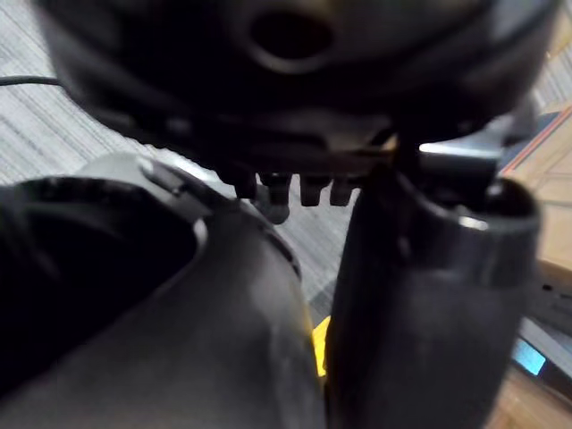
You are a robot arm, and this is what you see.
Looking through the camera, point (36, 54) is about 22 inches away.
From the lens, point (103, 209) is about 3 inches away.
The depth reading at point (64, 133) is 25 inches.
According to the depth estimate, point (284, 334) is 3 inches from the camera.
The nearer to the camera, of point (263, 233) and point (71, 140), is point (263, 233).
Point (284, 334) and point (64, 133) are 32 inches apart.
